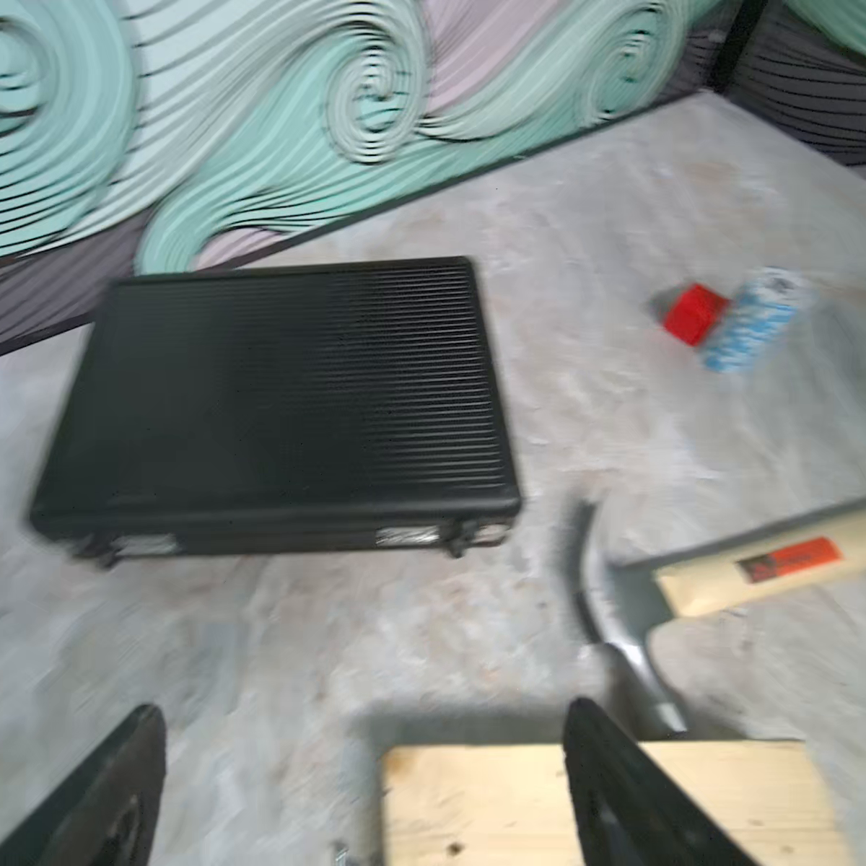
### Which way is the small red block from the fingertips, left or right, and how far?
10.7 inches to the right.

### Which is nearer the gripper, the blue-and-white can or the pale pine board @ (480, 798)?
The pale pine board.

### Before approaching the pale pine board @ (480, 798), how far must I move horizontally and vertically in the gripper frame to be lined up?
2.2 inches to the right / 6.1 inches down.

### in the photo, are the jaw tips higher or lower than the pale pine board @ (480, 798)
Higher.

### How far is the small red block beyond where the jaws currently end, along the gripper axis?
Approx. 13.1 inches.

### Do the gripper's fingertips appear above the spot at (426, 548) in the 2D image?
No.

